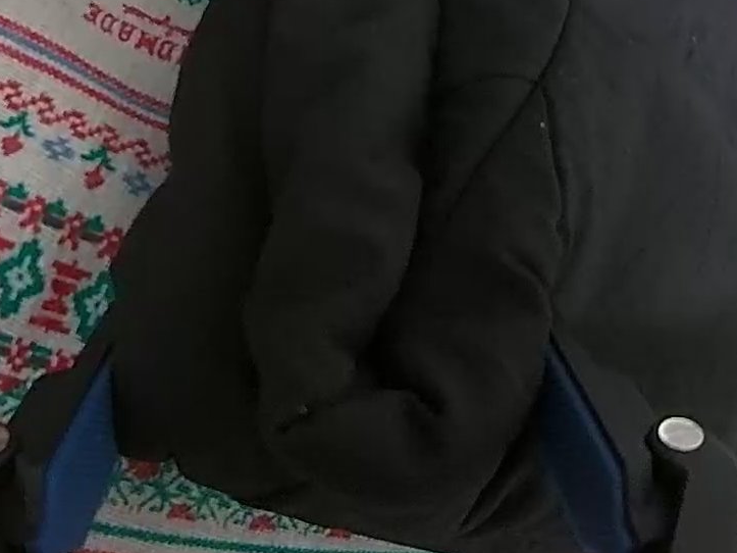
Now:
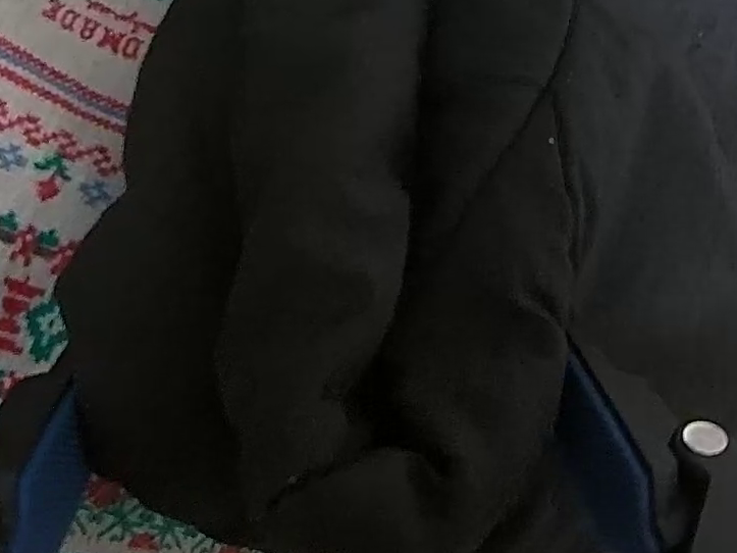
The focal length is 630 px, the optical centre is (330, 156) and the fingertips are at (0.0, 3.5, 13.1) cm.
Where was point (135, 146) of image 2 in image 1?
[178, 138]
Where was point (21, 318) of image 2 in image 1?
[69, 300]
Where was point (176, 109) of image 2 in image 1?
[218, 105]
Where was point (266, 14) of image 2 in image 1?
[290, 19]
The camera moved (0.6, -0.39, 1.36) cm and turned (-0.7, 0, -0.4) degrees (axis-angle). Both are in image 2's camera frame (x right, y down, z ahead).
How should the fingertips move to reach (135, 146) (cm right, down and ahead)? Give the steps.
In image 1: (178, 138)
Lens distortion: too large to triangulate
Estimated depth ≈ 12.1 cm
Right of the camera ≈ -3.9 cm
Down from the camera ≈ -0.2 cm
Offset = (right, down, depth) − fingertips = (-3.9, -0.2, 12.1) − (0.0, 3.5, 13.1) = (-3.9, -3.7, -1.0) cm
Would closing now pinch that exact spot? no
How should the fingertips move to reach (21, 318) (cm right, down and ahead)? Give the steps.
In image 1: (69, 300)
Lens distortion: too large to triangulate
Estimated depth ≈ 11.8 cm
Right of the camera ≈ -6.5 cm
Down from the camera ≈ 3.4 cm
Offset = (right, down, depth) − fingertips = (-6.5, 3.4, 11.8) − (0.0, 3.5, 13.1) = (-6.5, -0.1, -1.3) cm
Would closing now pinch that exact spot? no
